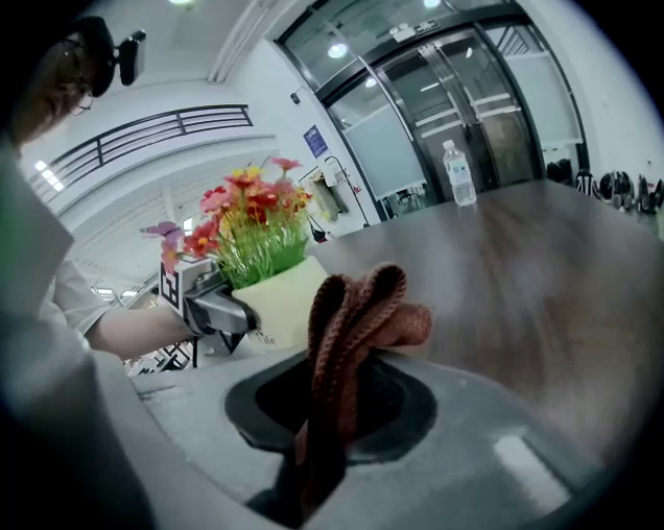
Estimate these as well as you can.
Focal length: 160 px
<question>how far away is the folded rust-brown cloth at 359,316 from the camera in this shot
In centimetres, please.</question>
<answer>7.7</answer>
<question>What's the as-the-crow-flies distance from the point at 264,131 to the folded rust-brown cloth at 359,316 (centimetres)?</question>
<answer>344.1</answer>
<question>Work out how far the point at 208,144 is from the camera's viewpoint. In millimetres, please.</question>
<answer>1611</answer>
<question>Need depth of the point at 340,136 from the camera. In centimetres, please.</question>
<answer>212.1</answer>
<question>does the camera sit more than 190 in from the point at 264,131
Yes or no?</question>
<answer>No</answer>
